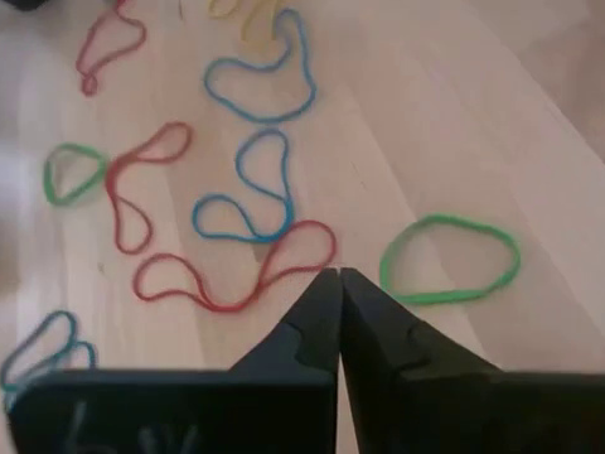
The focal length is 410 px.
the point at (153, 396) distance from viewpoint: 3.3 cm
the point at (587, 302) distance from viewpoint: 18.4 cm
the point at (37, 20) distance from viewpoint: 43.3 cm
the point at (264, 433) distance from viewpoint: 3.5 cm
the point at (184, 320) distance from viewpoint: 24.5 cm
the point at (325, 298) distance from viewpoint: 8.5 cm
